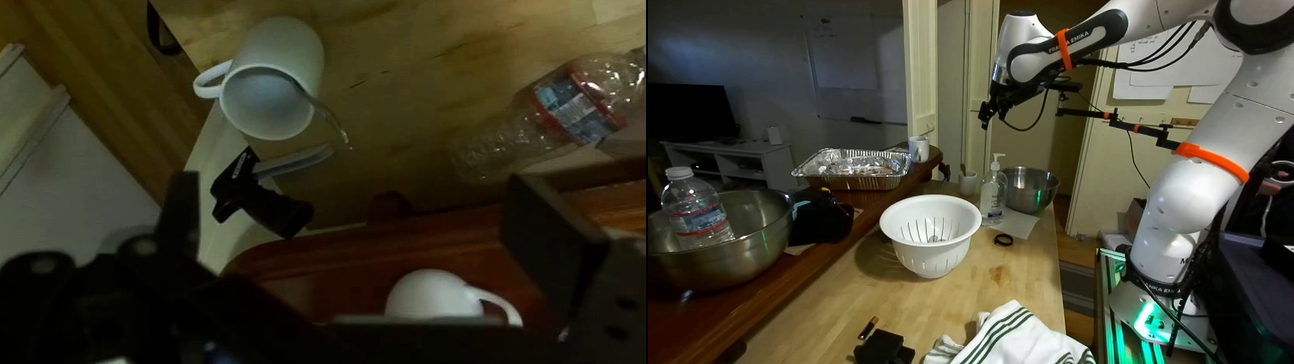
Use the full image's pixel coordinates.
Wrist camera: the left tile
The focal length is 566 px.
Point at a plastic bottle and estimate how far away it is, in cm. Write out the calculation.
Pixel: (581, 106)
Opposite edges: (542, 76), (581, 147)
Span in pixels = √((581 - 542)² + (147 - 76)²) = 81 px
Real span ≈ 7.1 cm
Distance = focal length × real span / span in pixels = 566 × 7.1 / 81 = 49.6 cm
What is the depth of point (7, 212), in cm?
165.9
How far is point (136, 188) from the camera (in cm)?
216.7
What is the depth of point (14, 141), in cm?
173.0
